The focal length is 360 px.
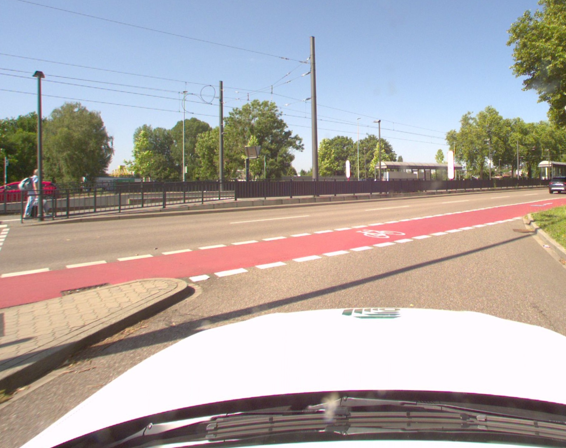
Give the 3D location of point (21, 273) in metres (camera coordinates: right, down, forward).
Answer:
(-3.94, 0.68, 6.93)

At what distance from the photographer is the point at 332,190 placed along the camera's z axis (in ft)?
63.4

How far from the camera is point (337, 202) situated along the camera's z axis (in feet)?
63.6

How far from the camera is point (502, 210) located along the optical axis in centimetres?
1481

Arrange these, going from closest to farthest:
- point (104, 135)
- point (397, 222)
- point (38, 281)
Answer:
point (38, 281) < point (397, 222) < point (104, 135)

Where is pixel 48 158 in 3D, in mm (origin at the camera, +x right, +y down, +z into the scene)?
(-32718, -9930, 60492)

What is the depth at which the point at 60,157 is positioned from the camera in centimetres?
5995

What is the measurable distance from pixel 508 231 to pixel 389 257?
4736mm

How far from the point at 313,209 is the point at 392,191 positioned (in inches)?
305

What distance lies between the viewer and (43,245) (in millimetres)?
9414

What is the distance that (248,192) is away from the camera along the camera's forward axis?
16.7 meters

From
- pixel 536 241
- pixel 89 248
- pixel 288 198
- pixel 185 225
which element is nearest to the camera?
pixel 536 241

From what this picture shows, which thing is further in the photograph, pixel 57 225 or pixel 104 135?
pixel 104 135

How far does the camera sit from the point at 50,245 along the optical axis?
926 cm

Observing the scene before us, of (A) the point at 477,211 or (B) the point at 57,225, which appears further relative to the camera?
(A) the point at 477,211

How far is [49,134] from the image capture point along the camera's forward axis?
6533 cm

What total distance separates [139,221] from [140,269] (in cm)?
747

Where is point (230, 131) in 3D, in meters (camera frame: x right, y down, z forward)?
(-8.46, -15.94, 64.04)

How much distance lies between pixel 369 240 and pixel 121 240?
5932 mm

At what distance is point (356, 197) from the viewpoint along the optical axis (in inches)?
794

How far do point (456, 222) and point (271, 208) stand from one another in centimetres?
838

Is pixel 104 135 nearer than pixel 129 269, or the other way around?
pixel 129 269

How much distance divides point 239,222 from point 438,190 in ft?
58.9
